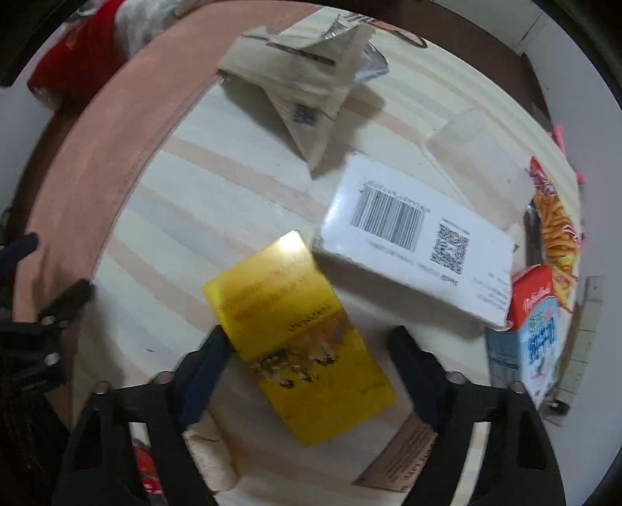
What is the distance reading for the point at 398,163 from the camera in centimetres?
13.1

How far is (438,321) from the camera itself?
12.1 cm

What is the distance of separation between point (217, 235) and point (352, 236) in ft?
0.25

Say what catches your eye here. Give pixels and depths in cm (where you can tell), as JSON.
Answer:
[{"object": "crumpled beige foil wrapper", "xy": [306, 85], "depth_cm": 9.5}, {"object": "blue-and-red carton", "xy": [540, 331]}, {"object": "flat yellow box", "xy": [303, 338], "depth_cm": 10.6}, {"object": "striped cream tablecloth", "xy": [218, 202], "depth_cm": 12.9}, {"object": "white barcode-labelled box", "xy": [416, 241], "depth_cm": 9.3}, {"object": "orange snack bag", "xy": [556, 225]}]

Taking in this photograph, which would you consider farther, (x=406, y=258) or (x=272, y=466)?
(x=272, y=466)

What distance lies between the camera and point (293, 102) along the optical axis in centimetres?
10.5

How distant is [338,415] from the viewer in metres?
0.10

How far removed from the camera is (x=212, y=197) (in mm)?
130

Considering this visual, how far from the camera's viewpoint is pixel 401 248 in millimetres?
93

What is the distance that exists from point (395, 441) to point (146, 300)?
17.8 cm

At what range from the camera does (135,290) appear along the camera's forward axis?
12.4 cm

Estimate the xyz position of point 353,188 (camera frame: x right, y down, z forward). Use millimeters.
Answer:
(18, -31, 94)

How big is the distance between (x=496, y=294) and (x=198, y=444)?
0.580 ft

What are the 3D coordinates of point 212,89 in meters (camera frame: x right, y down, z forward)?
(-0.076, -0.137, 0.140)

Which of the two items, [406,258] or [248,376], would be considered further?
[248,376]

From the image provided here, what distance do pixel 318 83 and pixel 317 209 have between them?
6.8 cm

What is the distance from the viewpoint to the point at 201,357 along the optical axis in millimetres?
82

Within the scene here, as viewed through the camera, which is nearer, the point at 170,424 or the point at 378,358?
the point at 170,424
